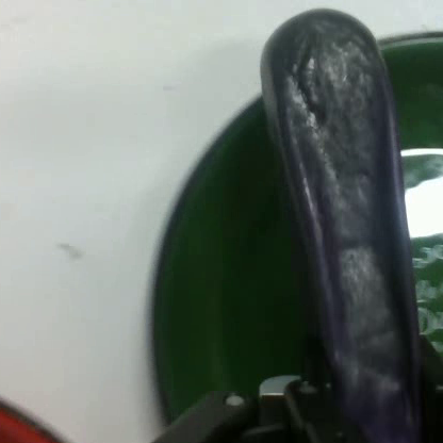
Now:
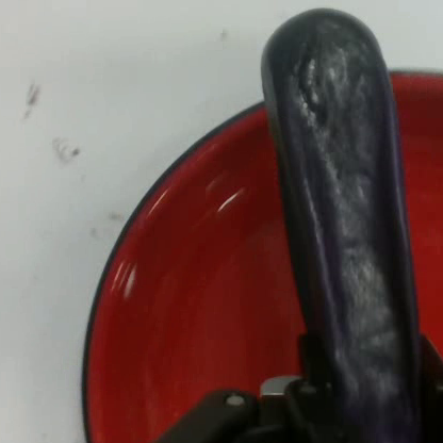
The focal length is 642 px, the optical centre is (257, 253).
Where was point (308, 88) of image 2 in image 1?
moved
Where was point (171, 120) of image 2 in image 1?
out of view
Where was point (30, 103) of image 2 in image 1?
out of view
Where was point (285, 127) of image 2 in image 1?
moved
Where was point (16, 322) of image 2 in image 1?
out of view
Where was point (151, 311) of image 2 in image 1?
out of view
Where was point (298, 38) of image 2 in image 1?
moved
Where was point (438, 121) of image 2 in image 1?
out of view
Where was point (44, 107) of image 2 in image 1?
out of view
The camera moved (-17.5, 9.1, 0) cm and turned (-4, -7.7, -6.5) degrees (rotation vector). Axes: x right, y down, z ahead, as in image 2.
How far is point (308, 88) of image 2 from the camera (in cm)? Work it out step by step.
In image 1: it moved, so can't triangulate
Depth by eye ≈ 16.4 cm
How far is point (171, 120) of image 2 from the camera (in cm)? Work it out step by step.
In image 1: out of view, so can't triangulate
Depth by eye ≈ 31.0 cm
